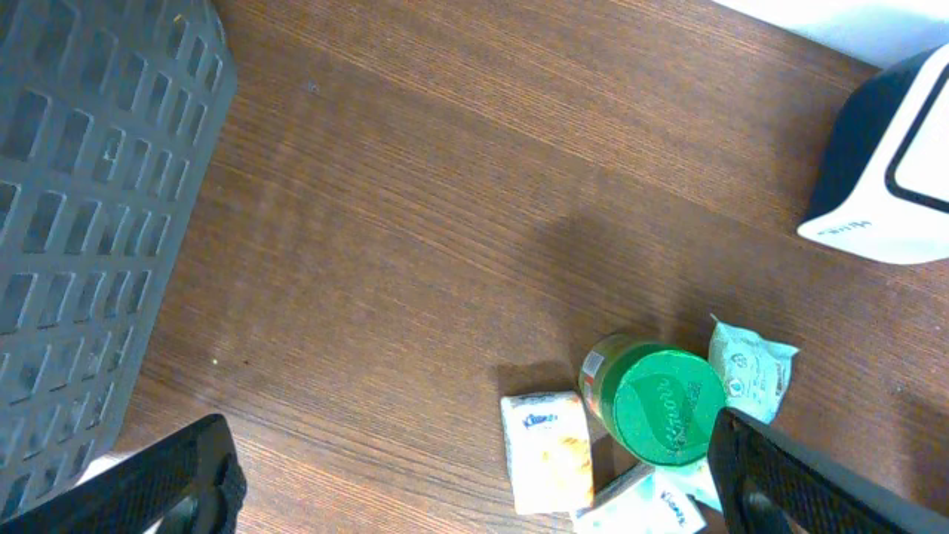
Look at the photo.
the dark grey basket at column 120, row 79 horizontal side vs hand	left
the dark grey basket at column 120, row 79 distance along gripper axis	0.172 meters
vertical error from the gripper's centerline to the dark grey basket at column 120, row 79, wrist view	0.053 meters up
